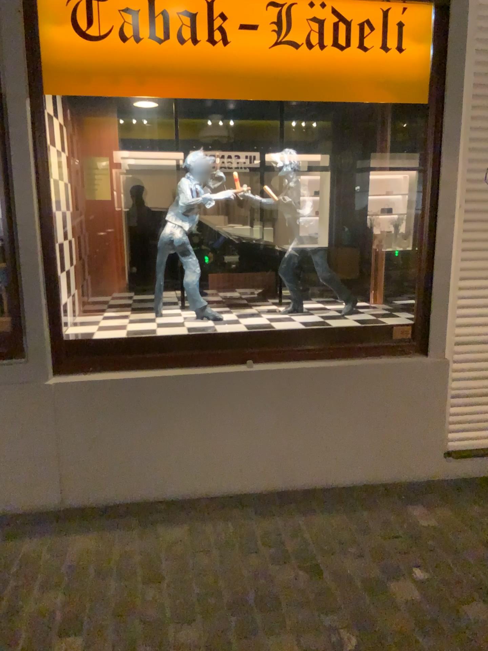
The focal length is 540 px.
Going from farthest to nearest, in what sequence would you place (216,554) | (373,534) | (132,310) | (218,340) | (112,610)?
(132,310)
(218,340)
(373,534)
(216,554)
(112,610)

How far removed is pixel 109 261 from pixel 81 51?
0.90 meters

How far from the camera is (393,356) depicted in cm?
274

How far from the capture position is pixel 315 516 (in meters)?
2.54

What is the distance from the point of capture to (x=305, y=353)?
9.01 feet

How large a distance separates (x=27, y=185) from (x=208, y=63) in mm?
954

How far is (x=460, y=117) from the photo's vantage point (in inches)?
101

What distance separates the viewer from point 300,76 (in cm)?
249

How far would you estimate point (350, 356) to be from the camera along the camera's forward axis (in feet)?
8.99

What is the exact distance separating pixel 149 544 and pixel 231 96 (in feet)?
6.56

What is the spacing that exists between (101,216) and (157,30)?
33.1 inches

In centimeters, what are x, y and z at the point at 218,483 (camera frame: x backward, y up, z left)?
(-270, -82, 12)

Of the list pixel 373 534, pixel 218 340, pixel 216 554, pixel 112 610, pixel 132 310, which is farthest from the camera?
pixel 132 310

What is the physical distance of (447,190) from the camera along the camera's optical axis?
2641mm

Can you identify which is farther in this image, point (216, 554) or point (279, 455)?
point (279, 455)

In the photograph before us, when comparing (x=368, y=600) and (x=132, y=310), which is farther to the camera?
(x=132, y=310)

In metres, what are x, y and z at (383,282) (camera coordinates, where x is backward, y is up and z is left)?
(-4.81, 0.32, -1.25)

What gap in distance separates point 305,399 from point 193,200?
1.11 meters

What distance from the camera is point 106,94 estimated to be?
7.73 ft

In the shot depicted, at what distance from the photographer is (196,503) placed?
8.57 ft

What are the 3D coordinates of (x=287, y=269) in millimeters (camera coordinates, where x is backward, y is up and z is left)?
(-3051, 275, -249)

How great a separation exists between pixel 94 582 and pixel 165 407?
2.60 feet
